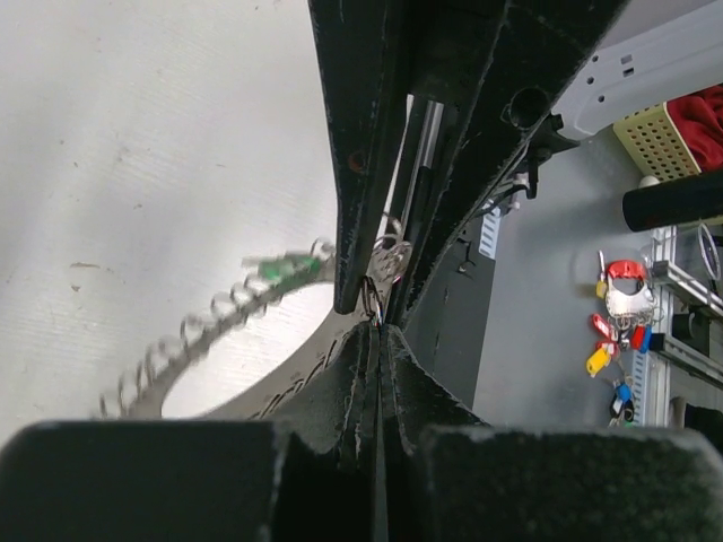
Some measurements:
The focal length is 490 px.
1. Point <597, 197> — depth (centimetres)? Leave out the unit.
72.2
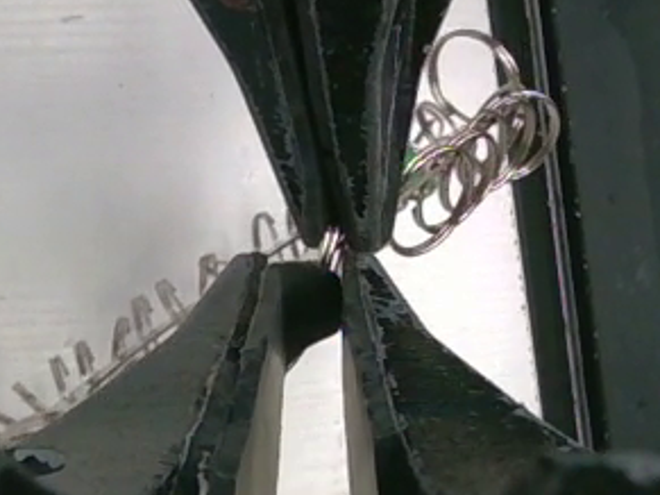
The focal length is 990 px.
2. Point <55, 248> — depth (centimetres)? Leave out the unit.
33.7
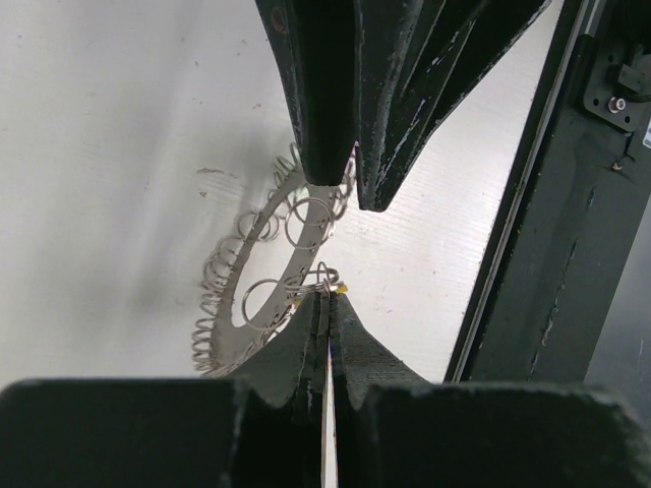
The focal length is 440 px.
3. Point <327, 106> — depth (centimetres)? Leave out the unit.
12.6
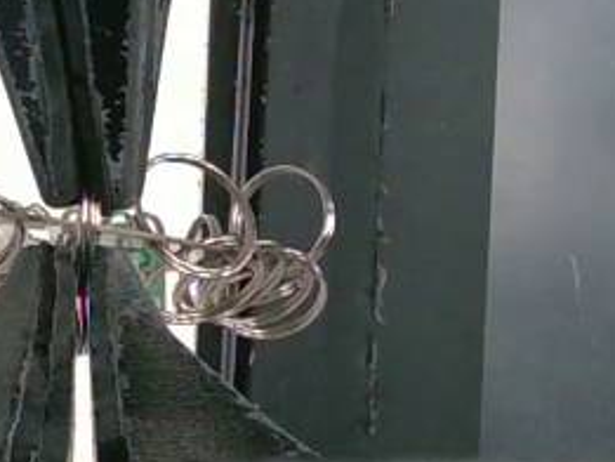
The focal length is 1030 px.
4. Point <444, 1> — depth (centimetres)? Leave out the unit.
48.2
